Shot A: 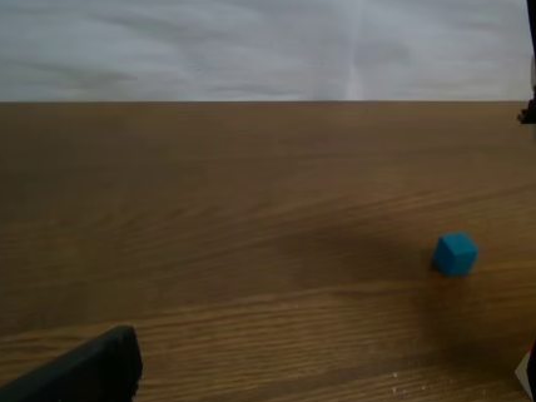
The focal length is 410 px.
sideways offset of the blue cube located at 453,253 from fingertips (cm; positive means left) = -9.4
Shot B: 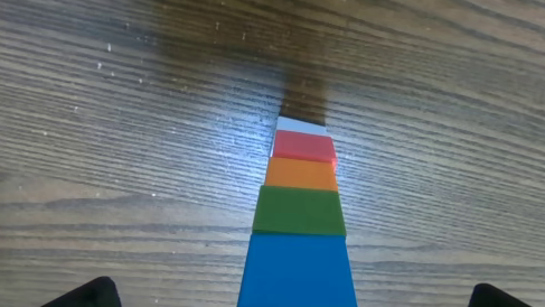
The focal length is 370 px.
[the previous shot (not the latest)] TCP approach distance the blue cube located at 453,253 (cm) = 23.3
